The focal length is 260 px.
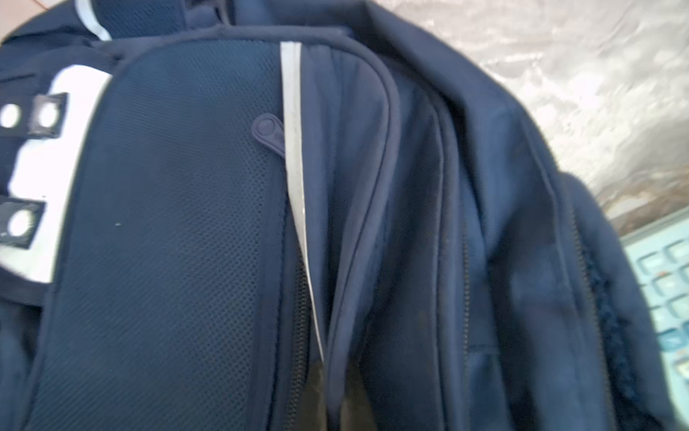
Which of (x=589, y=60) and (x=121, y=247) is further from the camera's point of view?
(x=589, y=60)

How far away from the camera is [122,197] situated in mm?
124

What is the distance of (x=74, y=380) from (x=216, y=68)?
0.152 meters

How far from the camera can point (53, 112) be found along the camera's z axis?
150 mm

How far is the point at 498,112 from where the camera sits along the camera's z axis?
0.318 ft

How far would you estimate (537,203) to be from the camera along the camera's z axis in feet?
0.294

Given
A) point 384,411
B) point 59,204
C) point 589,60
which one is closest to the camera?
point 384,411

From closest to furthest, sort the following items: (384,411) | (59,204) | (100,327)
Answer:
1. (384,411)
2. (100,327)
3. (59,204)

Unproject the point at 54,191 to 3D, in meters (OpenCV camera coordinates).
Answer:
(-0.161, -0.013, 0.136)

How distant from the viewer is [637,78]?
170 mm

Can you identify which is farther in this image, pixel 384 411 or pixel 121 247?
pixel 121 247

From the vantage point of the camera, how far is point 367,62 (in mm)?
107

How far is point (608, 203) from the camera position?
0.526 feet

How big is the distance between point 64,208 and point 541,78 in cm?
29.6

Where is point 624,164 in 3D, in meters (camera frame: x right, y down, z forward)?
(0.166, -0.028, 0.162)

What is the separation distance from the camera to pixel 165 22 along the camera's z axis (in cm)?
15.7

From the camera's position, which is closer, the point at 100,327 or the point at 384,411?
the point at 384,411

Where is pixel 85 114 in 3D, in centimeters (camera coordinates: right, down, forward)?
(-15.6, -5.7, 14.9)

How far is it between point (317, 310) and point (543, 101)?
190 millimetres

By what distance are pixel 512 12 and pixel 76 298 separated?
0.307m

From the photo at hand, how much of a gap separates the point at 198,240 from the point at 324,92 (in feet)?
0.273

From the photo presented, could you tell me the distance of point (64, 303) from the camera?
11.6 centimetres

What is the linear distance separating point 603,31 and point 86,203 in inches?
12.62
